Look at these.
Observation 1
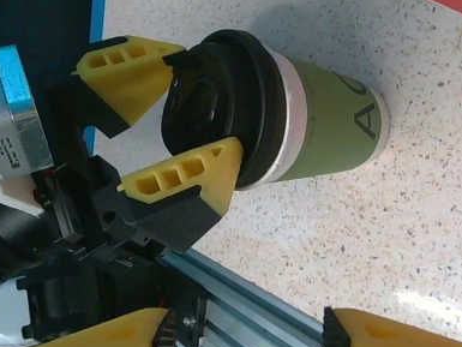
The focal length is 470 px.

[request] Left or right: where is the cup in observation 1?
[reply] Right.
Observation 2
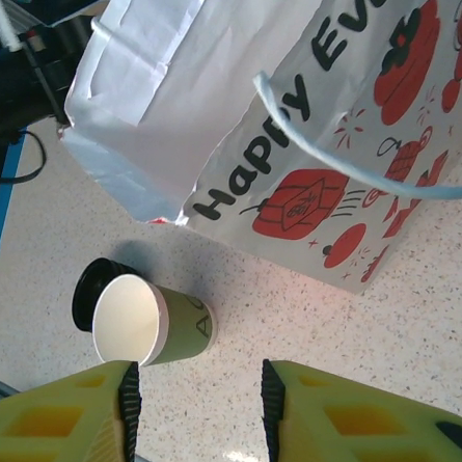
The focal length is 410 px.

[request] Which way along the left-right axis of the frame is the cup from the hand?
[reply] Left.
